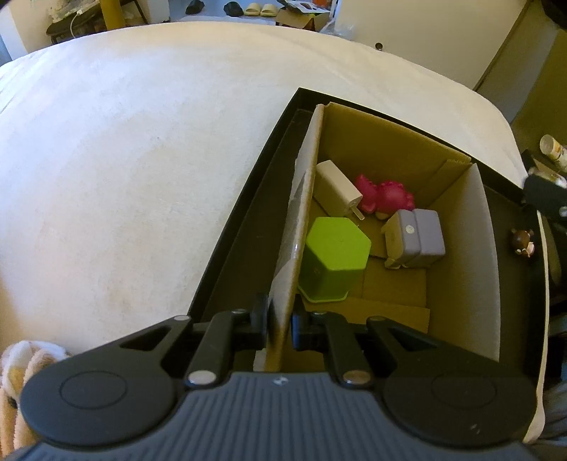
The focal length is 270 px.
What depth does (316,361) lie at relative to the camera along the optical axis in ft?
0.588

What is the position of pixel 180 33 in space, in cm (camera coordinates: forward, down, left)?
(38.4, -40.8, 20.2)

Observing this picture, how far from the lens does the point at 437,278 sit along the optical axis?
204 mm

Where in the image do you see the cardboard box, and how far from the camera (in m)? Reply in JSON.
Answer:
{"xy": [301, 199], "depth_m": 0.143}

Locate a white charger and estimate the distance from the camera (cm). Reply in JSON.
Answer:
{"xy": [337, 186], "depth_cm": 20.9}

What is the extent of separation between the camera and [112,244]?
22.1 cm

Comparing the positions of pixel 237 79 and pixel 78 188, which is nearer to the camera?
pixel 78 188

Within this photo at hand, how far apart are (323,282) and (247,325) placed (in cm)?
8.5

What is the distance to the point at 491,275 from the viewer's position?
13.9 cm

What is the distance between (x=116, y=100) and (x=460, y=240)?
0.459 m

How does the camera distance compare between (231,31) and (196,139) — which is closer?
(196,139)

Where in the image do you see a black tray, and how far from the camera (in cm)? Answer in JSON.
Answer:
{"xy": [234, 227], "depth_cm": 22.7}

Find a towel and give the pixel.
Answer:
[21, 358]

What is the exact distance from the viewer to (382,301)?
20.8cm

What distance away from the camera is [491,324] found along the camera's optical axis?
0.127 meters

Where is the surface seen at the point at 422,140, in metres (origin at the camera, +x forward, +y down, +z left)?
(0.179, -0.077, -0.113)

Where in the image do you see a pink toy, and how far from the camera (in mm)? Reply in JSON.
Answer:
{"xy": [386, 197], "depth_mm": 215}

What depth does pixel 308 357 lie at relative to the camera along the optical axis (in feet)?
0.590

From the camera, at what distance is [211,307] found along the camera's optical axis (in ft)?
0.695

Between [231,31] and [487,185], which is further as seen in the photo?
[231,31]

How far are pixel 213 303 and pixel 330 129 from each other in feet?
0.564

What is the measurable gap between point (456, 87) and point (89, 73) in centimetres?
73.6

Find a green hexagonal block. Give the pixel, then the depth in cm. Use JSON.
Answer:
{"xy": [333, 248], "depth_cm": 16.8}
